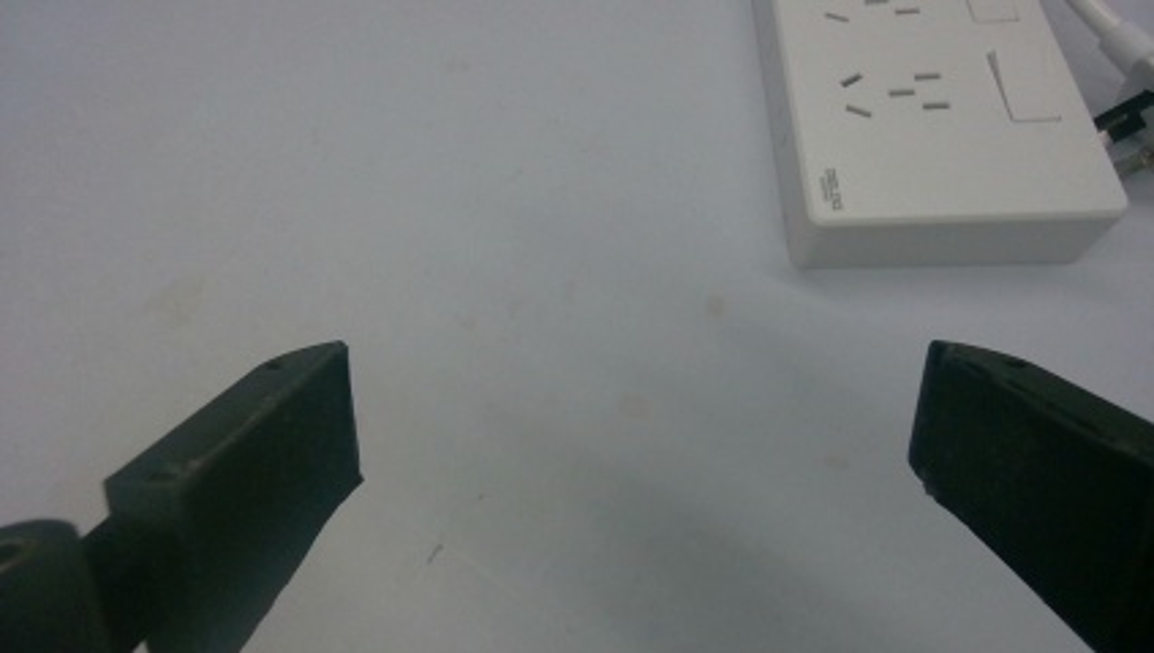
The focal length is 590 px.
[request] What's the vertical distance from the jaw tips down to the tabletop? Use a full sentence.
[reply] The fingertips are 67mm off the tabletop.
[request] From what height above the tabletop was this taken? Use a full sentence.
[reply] The camera is 170mm above the tabletop.
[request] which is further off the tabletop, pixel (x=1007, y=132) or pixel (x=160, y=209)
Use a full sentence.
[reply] The one that's higher is pixel (x=1007, y=132).
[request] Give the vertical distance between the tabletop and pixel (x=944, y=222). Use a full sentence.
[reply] Relative to the tabletop, the height of pixel (x=944, y=222) is 22mm.
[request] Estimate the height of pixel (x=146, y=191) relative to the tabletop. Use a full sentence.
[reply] Measured up from the tabletop, pixel (x=146, y=191) is at 0mm.
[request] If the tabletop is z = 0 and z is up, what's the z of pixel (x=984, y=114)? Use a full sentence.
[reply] Measured up from the tabletop, pixel (x=984, y=114) is at 26mm.
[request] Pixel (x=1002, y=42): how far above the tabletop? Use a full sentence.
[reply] Pixel (x=1002, y=42) is 27mm above the tabletop.
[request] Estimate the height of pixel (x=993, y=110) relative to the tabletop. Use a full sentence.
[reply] Measured up from the tabletop, pixel (x=993, y=110) is at 26mm.
